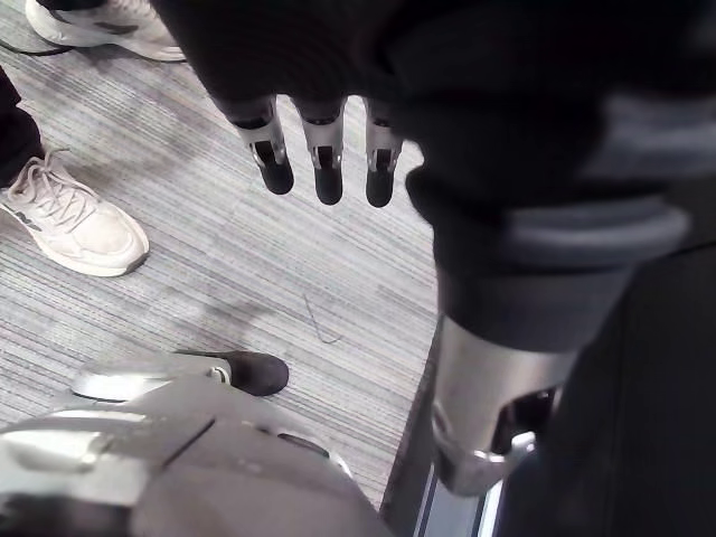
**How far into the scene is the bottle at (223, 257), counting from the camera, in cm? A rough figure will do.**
I can't find the bottle in this picture.

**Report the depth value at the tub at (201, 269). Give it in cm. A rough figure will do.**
I can't see the tub here.

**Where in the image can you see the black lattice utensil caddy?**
I can't answer that: there isn't a black lattice utensil caddy in the photo.

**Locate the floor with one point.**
(223, 256)

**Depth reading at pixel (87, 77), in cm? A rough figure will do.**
From the look of it, pixel (87, 77) is 57 centimeters from the camera.

